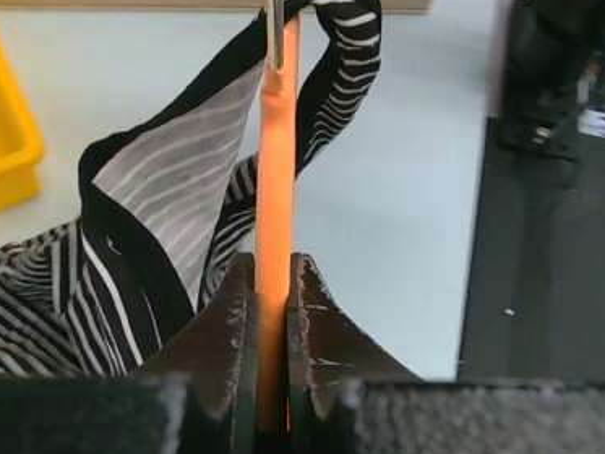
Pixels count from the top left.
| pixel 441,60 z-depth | 60.7 centimeters |
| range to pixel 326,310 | 10.7 centimeters |
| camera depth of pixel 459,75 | 59.9 centimeters |
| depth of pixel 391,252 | 49.1 centimeters |
